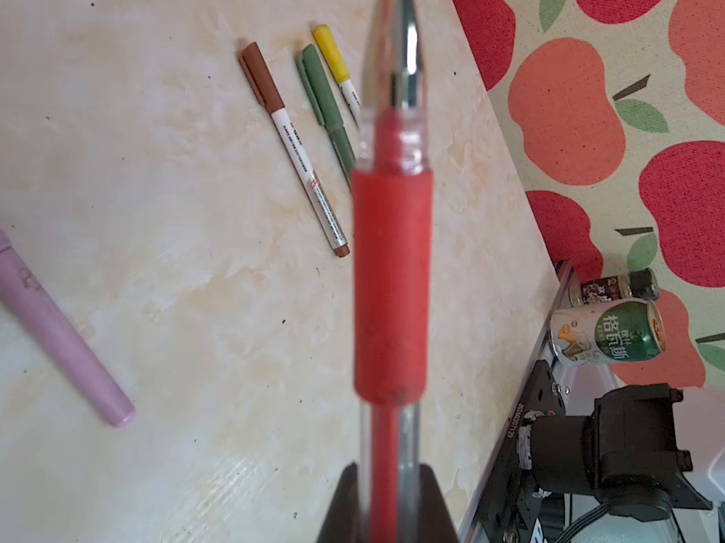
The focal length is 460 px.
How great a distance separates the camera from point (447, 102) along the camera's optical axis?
0.478 m

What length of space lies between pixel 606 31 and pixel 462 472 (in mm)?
494

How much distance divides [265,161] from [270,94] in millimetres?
41

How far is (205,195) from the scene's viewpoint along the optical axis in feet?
0.835

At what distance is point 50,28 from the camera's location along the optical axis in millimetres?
210

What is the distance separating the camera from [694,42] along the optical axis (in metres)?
0.479

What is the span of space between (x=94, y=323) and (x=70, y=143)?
0.076 m

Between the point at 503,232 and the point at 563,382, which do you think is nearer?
the point at 503,232

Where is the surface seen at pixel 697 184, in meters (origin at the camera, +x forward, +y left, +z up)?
(0.542, -0.416, 0.101)

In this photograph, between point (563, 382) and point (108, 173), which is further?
point (563, 382)

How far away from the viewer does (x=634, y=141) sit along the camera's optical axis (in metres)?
0.557

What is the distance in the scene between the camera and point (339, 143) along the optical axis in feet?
1.086

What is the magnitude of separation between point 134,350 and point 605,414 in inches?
14.44

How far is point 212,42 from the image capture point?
273 millimetres

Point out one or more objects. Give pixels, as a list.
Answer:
- red pen [390,284]

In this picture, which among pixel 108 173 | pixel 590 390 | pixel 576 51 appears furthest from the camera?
pixel 590 390

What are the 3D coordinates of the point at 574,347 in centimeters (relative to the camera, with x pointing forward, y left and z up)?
(53.9, -25.0, -8.1)

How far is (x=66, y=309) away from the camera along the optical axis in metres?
0.202
